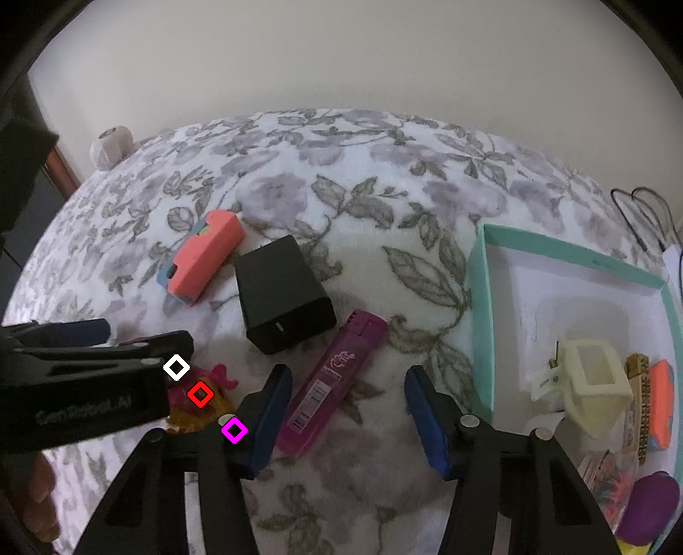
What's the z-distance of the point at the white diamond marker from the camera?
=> 111mm
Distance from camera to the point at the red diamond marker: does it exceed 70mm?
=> yes
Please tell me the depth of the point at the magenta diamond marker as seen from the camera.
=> 68mm
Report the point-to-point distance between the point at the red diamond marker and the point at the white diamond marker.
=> 19mm
